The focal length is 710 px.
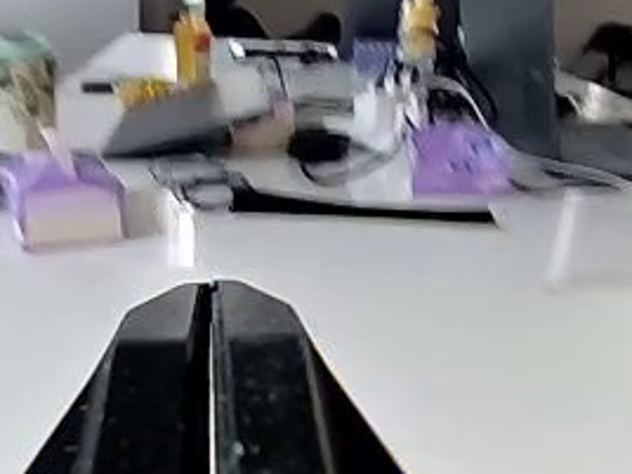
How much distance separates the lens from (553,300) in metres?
0.645

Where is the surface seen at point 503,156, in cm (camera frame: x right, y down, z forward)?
(21.4, -9.3, 89.5)

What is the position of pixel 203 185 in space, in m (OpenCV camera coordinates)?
(-0.132, -0.061, 0.836)

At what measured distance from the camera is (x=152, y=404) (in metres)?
0.066

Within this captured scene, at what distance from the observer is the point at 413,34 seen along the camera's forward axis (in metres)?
1.518

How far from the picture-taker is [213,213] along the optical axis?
763 mm

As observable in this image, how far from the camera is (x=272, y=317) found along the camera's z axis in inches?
3.24

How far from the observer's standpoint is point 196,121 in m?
0.946

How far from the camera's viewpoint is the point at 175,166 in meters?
0.898

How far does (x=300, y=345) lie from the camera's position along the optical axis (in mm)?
76

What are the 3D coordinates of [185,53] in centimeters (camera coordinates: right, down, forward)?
(-23.3, -32.8, 126.1)

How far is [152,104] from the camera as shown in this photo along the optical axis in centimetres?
109.9
